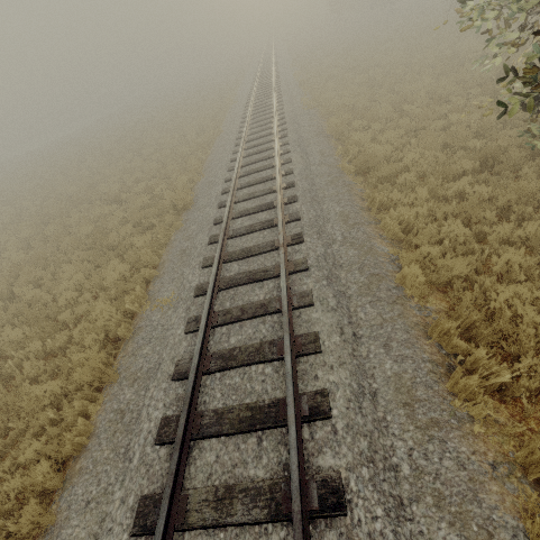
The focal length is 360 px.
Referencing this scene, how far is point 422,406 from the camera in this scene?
14.9ft

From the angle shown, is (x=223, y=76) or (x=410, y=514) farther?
(x=223, y=76)

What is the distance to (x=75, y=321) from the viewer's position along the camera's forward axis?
954 centimetres

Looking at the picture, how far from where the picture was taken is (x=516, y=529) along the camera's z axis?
3478mm

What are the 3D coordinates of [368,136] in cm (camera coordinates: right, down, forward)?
(347, -475, 1289)

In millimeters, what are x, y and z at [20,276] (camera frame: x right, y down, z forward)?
(-8423, 218, 11757)

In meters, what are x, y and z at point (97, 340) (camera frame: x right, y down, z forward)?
(-3.99, 1.62, 8.09)

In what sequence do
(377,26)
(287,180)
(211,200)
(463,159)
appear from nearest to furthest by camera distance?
(463,159), (287,180), (211,200), (377,26)

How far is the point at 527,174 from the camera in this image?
8.50 metres

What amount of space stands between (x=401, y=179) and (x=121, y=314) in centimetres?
811

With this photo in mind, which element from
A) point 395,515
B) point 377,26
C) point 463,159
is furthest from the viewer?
point 377,26

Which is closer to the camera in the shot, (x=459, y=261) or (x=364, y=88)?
(x=459, y=261)

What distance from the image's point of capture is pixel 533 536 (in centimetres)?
337

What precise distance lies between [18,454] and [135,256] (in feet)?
19.3

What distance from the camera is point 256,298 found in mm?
7015

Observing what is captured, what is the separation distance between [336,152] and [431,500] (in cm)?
1114

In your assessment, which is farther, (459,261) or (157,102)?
(157,102)

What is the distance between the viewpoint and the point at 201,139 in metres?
20.7

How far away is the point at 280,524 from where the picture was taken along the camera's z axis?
381 centimetres

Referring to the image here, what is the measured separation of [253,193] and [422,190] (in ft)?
16.1

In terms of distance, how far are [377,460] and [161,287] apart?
623 centimetres

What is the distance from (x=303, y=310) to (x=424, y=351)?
2021 millimetres

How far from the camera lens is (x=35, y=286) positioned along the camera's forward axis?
1204 cm
